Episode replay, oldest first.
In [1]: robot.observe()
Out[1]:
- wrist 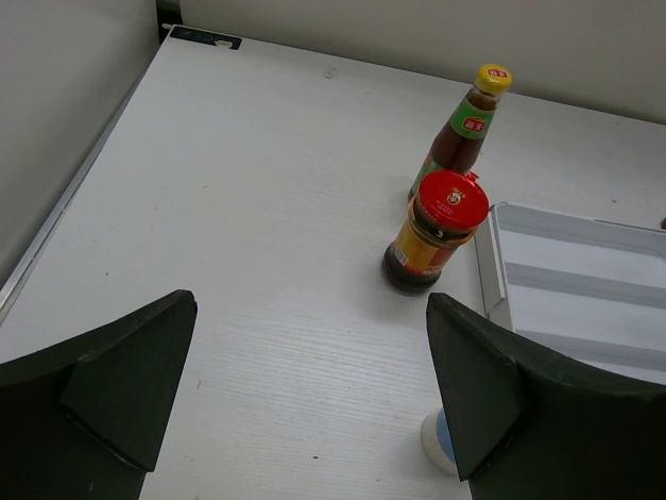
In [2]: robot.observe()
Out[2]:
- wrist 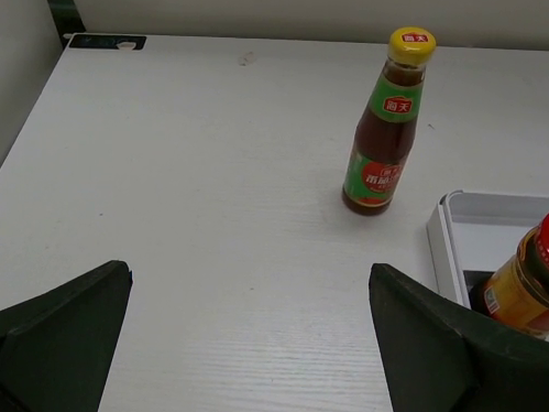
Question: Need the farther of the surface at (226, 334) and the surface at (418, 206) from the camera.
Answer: The surface at (418, 206).

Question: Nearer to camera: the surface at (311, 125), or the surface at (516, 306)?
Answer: The surface at (516, 306).

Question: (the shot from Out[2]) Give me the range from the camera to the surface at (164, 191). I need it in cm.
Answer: 47.0 cm.

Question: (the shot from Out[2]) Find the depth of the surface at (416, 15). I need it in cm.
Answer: 61.5 cm.

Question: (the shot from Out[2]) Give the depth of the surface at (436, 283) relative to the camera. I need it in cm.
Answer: 41.2 cm.

